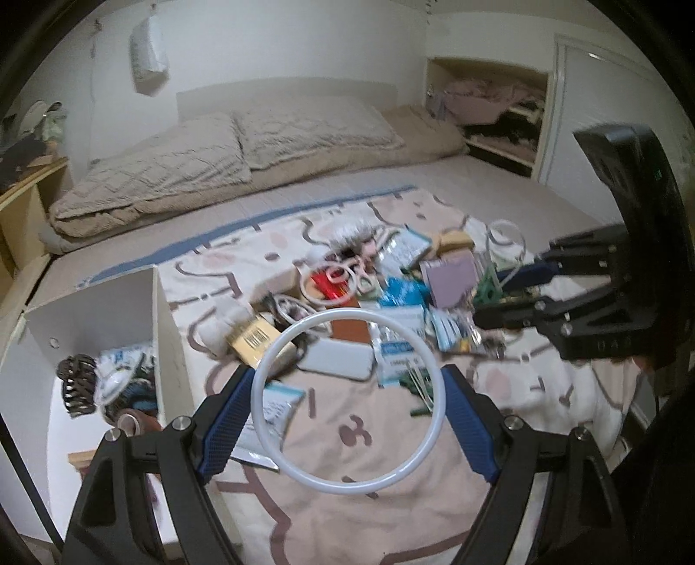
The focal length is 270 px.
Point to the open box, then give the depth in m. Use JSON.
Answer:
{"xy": [161, 330], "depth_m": 0.200}

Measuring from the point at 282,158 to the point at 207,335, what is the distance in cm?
70.9

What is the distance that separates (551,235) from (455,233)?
16.44 inches

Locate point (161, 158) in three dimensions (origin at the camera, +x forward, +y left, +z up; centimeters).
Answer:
(62.1, 59.1, 44.7)

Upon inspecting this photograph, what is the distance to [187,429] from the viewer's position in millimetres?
66

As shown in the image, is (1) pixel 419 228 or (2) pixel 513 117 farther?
(2) pixel 513 117

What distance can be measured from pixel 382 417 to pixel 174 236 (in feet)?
2.040

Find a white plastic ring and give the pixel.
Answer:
(261, 391)

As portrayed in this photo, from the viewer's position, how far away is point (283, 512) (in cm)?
17.0

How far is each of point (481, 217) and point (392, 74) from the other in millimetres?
1123

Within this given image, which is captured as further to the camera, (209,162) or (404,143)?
(404,143)

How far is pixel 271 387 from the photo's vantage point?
10.49 inches

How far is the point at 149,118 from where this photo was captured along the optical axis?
2.229 feet

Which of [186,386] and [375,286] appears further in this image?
[375,286]

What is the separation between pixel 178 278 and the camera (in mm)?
407

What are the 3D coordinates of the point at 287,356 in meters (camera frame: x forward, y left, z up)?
(0.280, 0.062, -0.064)

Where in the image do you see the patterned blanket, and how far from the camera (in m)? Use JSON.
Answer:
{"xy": [374, 522], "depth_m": 0.165}

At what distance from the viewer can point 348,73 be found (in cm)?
98.9

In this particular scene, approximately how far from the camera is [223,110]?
83.8 cm

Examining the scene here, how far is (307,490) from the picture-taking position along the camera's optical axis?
0.619ft
